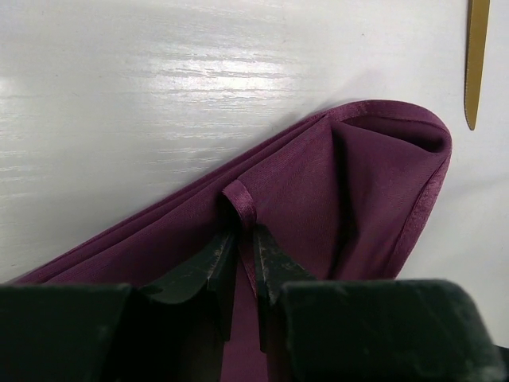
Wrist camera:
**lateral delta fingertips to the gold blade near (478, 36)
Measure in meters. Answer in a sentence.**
To line the gripper up with the gold blade near (478, 36), it needs to move 0.151 meters to the right.

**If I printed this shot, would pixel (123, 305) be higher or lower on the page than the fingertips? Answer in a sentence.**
In the shot, pixel (123, 305) appears lower than the fingertips.

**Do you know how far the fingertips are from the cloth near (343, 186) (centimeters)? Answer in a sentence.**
The gap between the jaw tips and the cloth near (343, 186) is about 6.3 centimeters.

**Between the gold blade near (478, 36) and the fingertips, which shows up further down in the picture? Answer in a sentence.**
In the picture, the fingertips appear further down.

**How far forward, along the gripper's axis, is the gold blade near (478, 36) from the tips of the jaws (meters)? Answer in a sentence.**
To be level with the gold blade near (478, 36), the gripper must still advance 0.125 meters.

